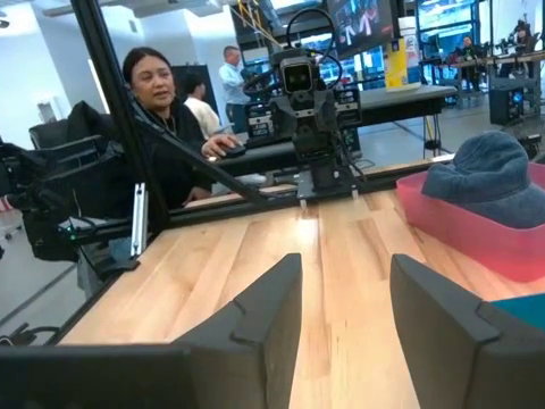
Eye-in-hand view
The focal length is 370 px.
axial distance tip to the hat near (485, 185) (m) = 0.33
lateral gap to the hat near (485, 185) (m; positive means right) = +0.19
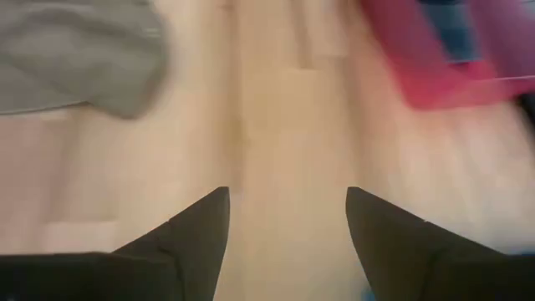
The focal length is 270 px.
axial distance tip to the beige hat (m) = 0.12
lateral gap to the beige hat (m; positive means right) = -0.15
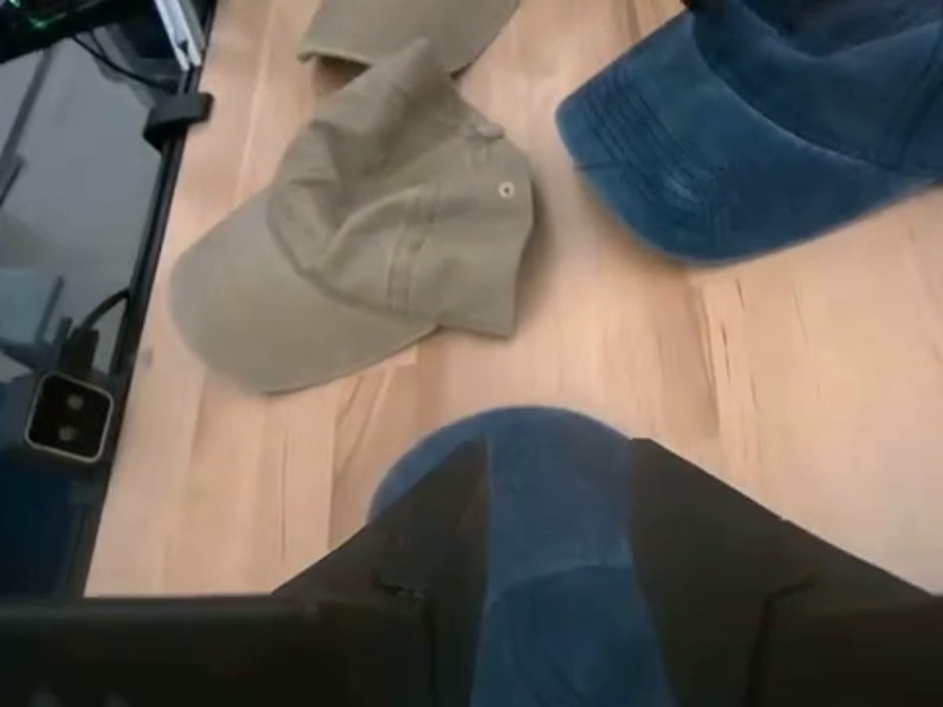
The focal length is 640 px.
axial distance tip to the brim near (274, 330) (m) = 0.22
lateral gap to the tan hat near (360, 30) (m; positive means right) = -0.10
